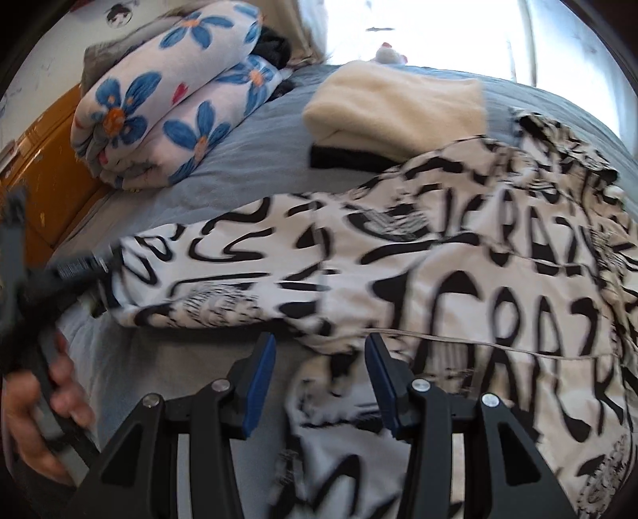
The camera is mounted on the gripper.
How far away does point (x=354, y=256) sit from the point where this was shot? [inches] Round it. Return JSON.
Answer: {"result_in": 8}
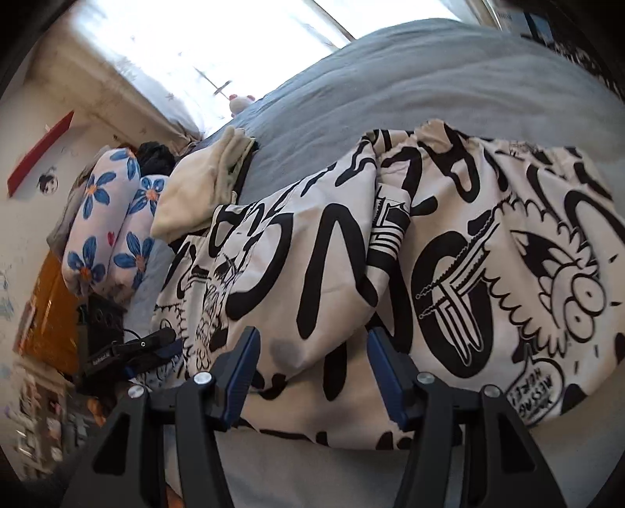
How far away does point (x=279, y=115) sit from the point where this was shot? [inches] Round it. Return JSON.
Answer: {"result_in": 23}
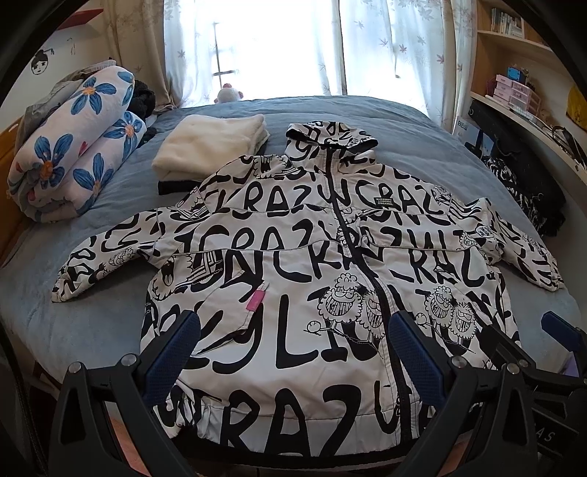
How far away does point (x=363, y=96) sit from the point where this was shot? [inches] Round it. Return JSON.
Answer: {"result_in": 42}
